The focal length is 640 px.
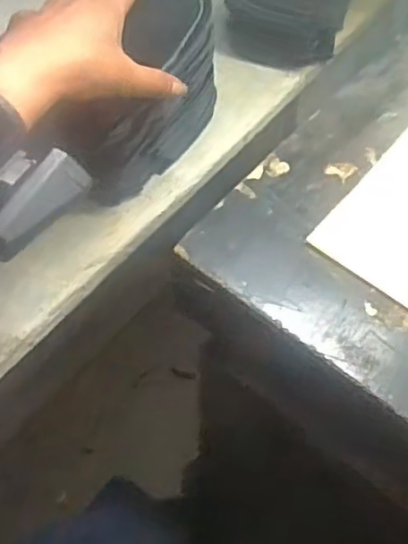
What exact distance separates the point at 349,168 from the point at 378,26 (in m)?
0.306

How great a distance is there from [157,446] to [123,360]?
0.574ft

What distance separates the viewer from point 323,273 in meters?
0.504

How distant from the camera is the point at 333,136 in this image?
0.579m

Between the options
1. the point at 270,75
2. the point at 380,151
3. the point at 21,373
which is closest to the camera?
the point at 380,151

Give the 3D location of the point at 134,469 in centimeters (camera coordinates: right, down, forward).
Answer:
(-12.3, 35.9, 125.2)

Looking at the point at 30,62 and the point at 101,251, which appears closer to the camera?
the point at 30,62

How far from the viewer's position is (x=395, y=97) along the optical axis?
622 millimetres

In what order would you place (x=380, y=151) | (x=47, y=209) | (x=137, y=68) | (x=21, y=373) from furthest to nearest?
(x=21, y=373), (x=380, y=151), (x=137, y=68), (x=47, y=209)

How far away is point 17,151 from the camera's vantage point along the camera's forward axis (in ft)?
1.283

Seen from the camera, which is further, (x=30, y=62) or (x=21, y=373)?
(x=21, y=373)

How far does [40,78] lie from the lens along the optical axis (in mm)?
402

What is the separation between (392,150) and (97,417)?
0.840 metres

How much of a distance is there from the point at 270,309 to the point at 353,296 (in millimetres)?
66

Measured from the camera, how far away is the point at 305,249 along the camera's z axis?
0.514 metres

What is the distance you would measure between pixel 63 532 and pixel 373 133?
47.3 centimetres

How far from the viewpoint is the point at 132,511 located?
72.5cm

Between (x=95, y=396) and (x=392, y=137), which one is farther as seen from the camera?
(x=95, y=396)

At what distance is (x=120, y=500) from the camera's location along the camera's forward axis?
730mm

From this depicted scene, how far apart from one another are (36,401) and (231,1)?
78.5cm

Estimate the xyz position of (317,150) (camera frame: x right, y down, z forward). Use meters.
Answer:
(0.103, -0.110, 0.569)

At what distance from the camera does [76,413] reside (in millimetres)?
1213

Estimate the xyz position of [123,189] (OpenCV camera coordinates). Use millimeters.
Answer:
(-69, -72, 555)
